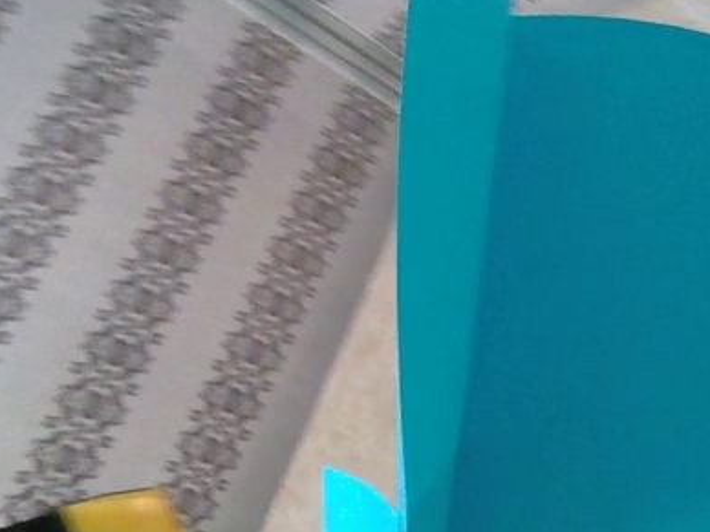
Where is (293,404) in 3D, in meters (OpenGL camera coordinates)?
(-0.069, -0.159, -0.821)

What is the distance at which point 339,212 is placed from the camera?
85.9 cm

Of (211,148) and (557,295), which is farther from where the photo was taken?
(211,148)

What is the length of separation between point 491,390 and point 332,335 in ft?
2.350

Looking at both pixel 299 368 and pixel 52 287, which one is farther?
pixel 299 368

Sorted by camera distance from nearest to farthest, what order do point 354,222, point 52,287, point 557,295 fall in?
point 557,295
point 52,287
point 354,222

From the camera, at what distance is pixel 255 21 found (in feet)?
2.735

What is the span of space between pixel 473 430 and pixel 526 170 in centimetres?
5.0

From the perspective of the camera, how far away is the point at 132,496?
304mm

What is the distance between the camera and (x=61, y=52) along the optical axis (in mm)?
758

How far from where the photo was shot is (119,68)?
2.551 feet

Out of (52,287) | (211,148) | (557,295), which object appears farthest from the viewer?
(211,148)

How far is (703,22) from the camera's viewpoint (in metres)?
0.471

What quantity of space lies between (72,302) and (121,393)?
0.350ft

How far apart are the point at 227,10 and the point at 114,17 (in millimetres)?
121

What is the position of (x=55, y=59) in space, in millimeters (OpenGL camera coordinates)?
(-302, 209, -755)

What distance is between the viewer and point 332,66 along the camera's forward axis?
86.4 centimetres

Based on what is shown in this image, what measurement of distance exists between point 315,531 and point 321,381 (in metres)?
0.199

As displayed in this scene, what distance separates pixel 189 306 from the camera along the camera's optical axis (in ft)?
2.589

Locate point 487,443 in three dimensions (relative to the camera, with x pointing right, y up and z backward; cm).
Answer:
(2.4, -3.3, -13.0)

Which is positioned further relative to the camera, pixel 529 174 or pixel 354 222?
pixel 354 222

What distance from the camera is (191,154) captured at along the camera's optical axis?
0.799 meters

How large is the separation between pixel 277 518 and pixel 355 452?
149 mm
